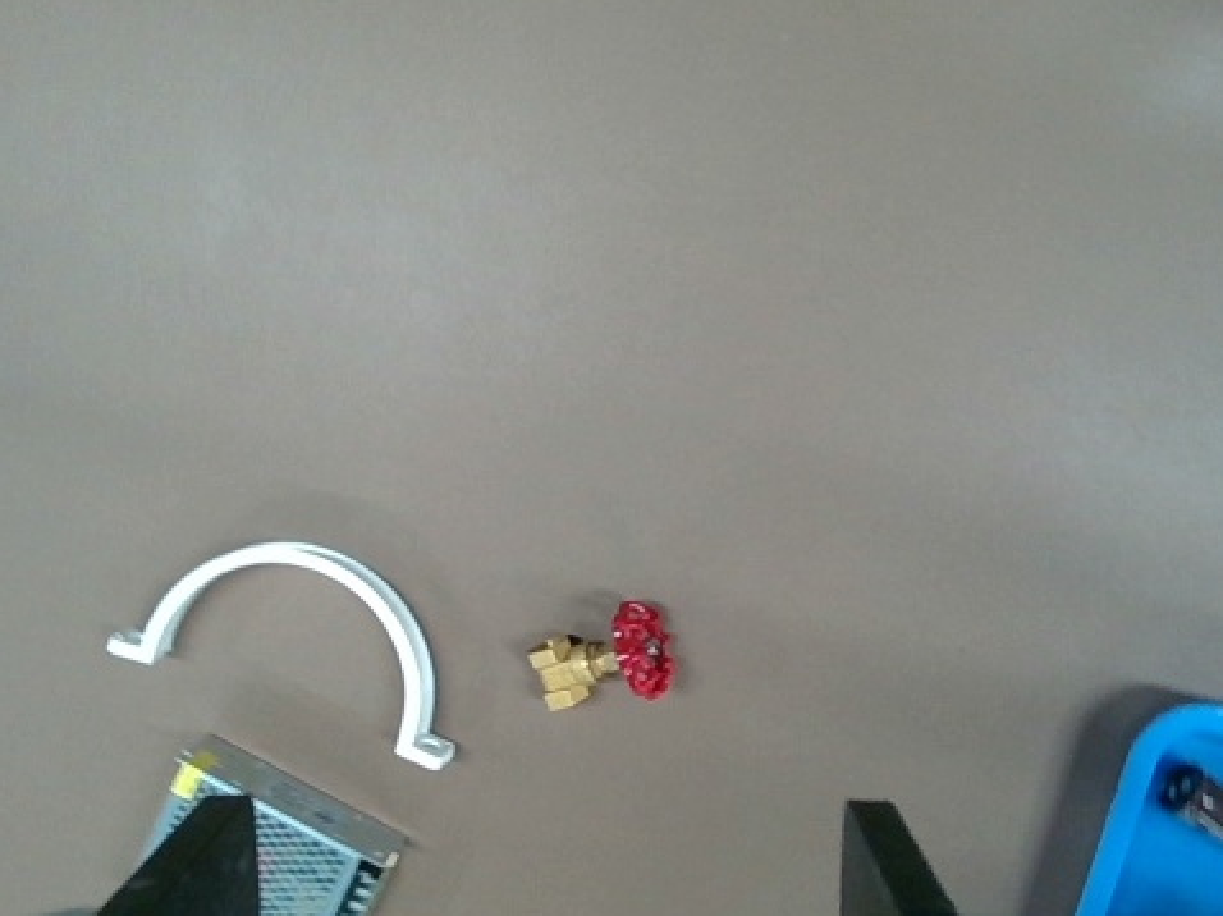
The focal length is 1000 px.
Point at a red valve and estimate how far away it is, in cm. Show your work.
Location: (646, 658)
Endpoints: (632, 602), (654, 697)
Span in the image = sqrt((654 - 632)^2 + (697 - 602)^2) = 98 px
Real span ≈ 5.0 cm
Depth = focal length * real span / span in the image = 1000 * 5.0 / 98 = 51.0 cm
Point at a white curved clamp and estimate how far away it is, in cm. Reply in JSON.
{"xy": [147, 646], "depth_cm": 54.7}
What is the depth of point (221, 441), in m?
0.556
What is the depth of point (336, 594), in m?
0.560
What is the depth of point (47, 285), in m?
0.555
